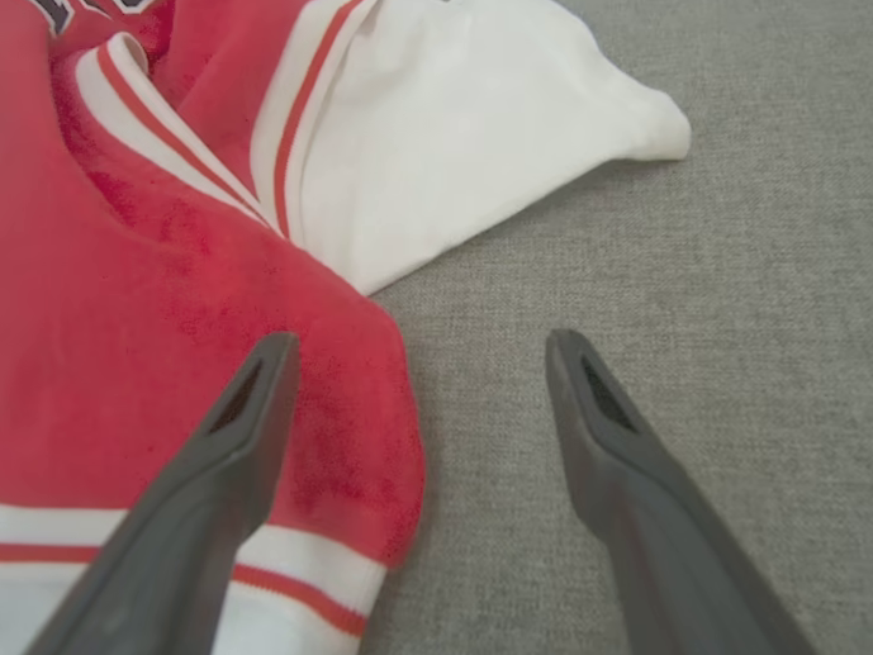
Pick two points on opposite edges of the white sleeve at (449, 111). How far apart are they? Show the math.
Physical span ≈ 9.2 cm
Edges: (303, 175), (597, 47)
Apparent span = sqrt((597 - 303)^2 + (175 - 47)^2) = 321 px
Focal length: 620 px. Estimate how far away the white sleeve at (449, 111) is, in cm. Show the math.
Depth = focal length * physical span / apparent span = 620 * 9.2 / 321 = 17.8 cm
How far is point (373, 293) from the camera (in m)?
0.157
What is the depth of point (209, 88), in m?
0.170
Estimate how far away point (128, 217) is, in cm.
14.3
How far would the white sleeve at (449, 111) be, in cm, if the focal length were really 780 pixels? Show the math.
Depth = focal length * physical span / apparent span = 780 * 9.2 / 321 = 22.4 cm
